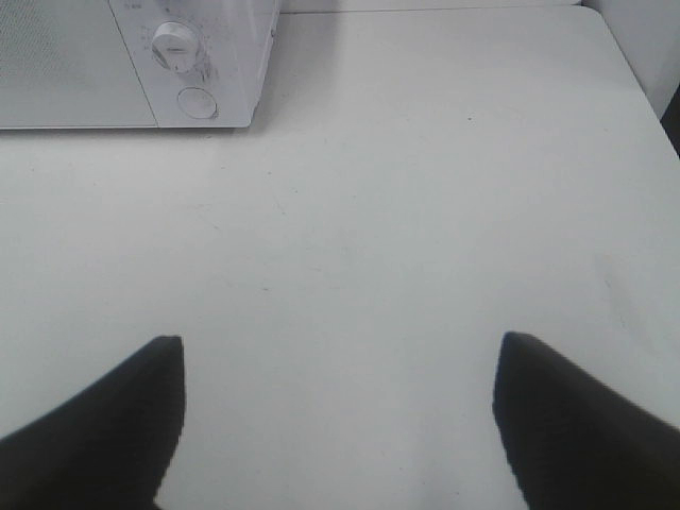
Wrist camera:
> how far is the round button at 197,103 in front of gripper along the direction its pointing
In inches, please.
16.3 in.
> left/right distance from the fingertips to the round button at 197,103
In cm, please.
12.6 cm left.
